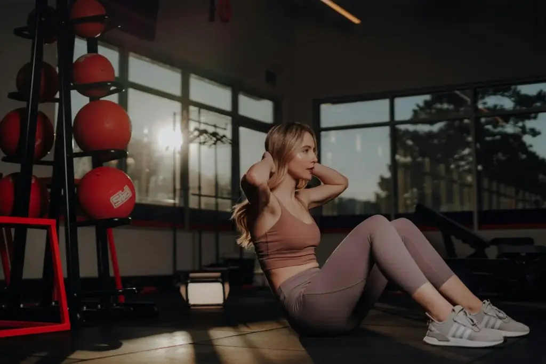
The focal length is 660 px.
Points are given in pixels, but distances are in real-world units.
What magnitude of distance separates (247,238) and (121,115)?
4.93 ft

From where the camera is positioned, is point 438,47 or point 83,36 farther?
point 438,47

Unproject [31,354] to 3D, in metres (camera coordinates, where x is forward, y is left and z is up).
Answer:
(2.46, 0.90, -0.64)

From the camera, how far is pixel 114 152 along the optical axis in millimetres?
3697

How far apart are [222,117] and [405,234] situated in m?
6.40

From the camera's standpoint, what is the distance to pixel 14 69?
5672 mm

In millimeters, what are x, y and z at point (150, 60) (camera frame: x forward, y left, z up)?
(7363, 1367, 1352)

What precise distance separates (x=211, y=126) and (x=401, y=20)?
10.6ft

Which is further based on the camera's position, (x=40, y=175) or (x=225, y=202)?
(x=225, y=202)

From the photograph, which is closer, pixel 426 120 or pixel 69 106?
pixel 69 106

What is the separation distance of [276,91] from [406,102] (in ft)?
6.13

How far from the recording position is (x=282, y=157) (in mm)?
2387

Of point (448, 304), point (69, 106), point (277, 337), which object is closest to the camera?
point (448, 304)

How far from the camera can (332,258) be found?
7.48ft

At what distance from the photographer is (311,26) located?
996 centimetres

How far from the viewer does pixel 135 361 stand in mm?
2260

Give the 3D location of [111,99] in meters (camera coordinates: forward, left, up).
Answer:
(6.53, 1.60, 0.82)

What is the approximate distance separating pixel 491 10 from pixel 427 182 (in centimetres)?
242

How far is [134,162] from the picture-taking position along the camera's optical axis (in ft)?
22.7

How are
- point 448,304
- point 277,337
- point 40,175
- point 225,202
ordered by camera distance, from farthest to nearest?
point 225,202 → point 40,175 → point 277,337 → point 448,304

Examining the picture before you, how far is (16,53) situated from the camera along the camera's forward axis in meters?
5.70

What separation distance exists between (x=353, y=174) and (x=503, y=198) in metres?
2.08

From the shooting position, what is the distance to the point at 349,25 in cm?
965
